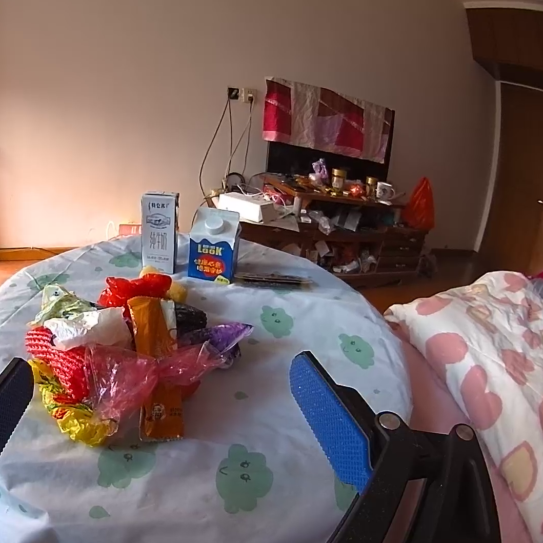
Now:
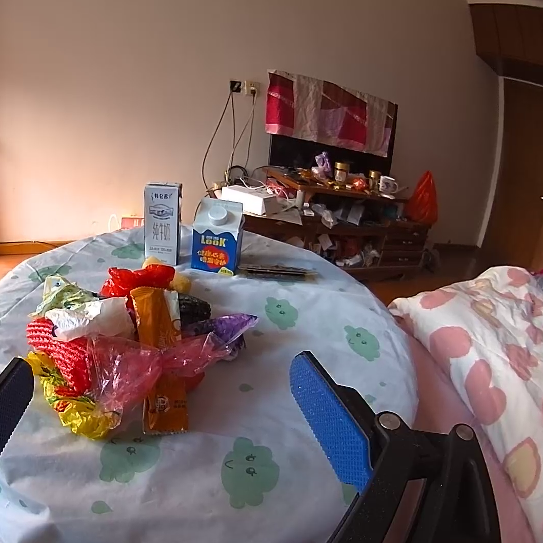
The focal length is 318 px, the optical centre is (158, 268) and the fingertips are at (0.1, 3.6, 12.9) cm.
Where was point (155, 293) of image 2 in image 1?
[151, 302]
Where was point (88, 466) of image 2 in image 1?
[86, 472]
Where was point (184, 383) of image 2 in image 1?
[180, 391]
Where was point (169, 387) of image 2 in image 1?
[165, 395]
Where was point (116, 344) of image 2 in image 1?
[113, 354]
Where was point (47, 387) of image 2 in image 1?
[46, 395]
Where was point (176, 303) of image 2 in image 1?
[172, 312]
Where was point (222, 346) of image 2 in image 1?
[217, 355]
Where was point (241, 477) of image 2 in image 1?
[236, 483]
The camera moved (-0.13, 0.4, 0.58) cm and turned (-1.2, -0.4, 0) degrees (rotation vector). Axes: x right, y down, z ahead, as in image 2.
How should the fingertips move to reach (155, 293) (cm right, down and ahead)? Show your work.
Same point in image 1: (151, 302)
Lens distortion: small
With the camera's turn undone = (151, 302) rotated by (1.2, 0.4, 0) degrees = (153, 295)
Parallax in x = 153 − 155 = -2 px, too small to triangulate
Depth by eye ≈ 31.7 cm
Right of the camera = (x − centre x) × depth ÷ focal length = (155 − 158) × 31.7 ÷ 318 = -0.3 cm
Down from the camera = (y − centre y) × depth ÷ focal length = (293 − 268) × 31.7 ÷ 318 = 2.5 cm
From the fingertips = (right, down, depth) − fingertips = (-0.3, 2.5, 31.7) − (0.1, 3.6, 12.9) = (-0.4, -1.1, 18.8) cm
Would closing now pinch that exact spot? no
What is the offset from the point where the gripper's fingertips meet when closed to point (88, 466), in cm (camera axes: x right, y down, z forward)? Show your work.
Same point in image 1: (86, 472)
Lens distortion: too large to triangulate
Depth by eye ≈ 20.1 cm
Right of the camera ≈ -5.3 cm
Down from the camera ≈ 14.9 cm
From the fingertips = (right, down, depth) − fingertips = (-5.3, 14.9, 20.1) − (0.1, 3.6, 12.9) = (-5.4, 11.3, 7.2) cm
Would closing now pinch that exact spot? no
